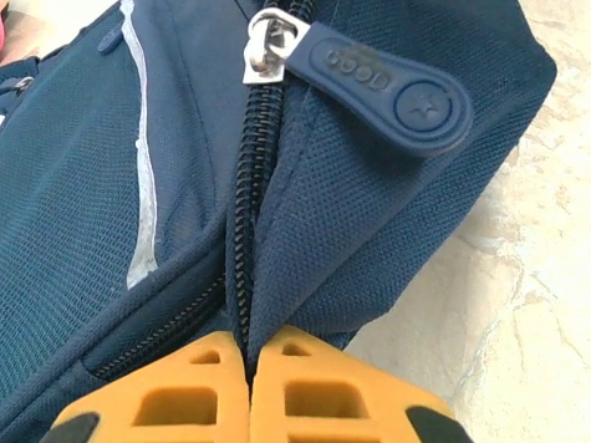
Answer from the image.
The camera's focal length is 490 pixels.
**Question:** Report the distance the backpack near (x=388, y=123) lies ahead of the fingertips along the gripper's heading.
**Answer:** 0.012m.

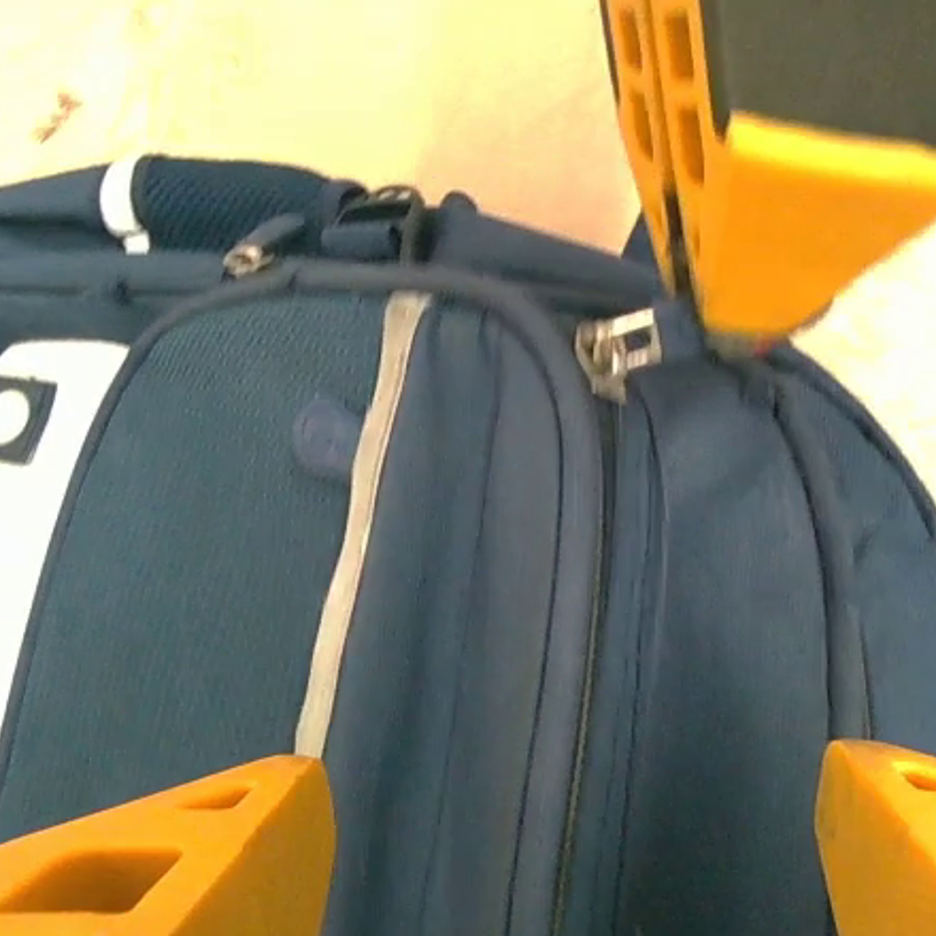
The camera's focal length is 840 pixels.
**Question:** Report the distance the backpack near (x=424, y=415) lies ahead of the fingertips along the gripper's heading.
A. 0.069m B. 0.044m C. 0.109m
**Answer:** A.

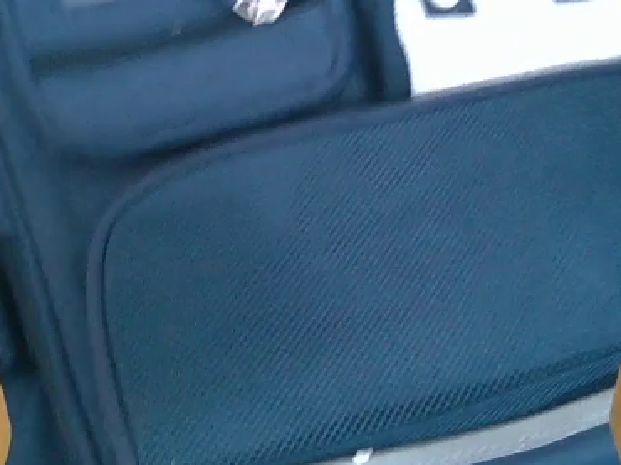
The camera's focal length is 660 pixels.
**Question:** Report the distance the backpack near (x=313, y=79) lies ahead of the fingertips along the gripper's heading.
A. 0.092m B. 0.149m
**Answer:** B.

